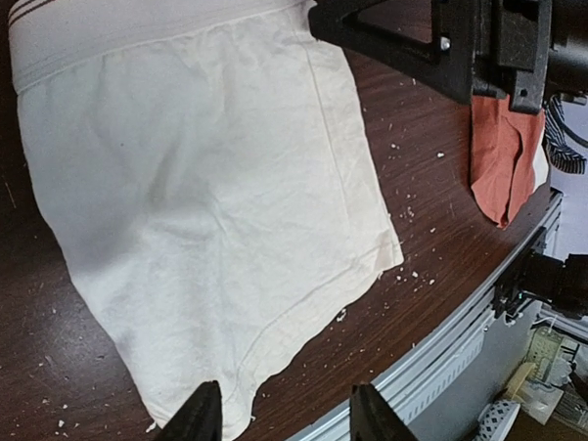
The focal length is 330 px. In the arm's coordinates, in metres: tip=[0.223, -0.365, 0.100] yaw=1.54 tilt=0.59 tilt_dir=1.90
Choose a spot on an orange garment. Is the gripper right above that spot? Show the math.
Orange garment: at (506, 137)
Going straight down, the gripper lands at: (203, 300)
Gap right in the picture ~ 0.338 m
Gap up in the picture ~ 0.100 m
Picture right, in the arm's axes = (cos(yaw), sin(yaw)) = (cos(1.54), sin(1.54)) = (0.031, 1.000)
Picture up, in the arm's axes = (-sin(yaw), cos(yaw)) = (-1.000, 0.031)
Move = gap right * picture right + gap up * picture up = 0.338 * (0.031, 1.000) + 0.100 * (-1.000, 0.031) = (-0.090, 0.341) m
Goal = tip + move = (0.223, -0.365) + (-0.090, 0.341) = (0.133, -0.024) m
Distance to move = sqrt((-0.090)**2 + 0.341**2) = 0.353 m
Lined up (within 0.02 m)? 0.353 >= 0.02, so no
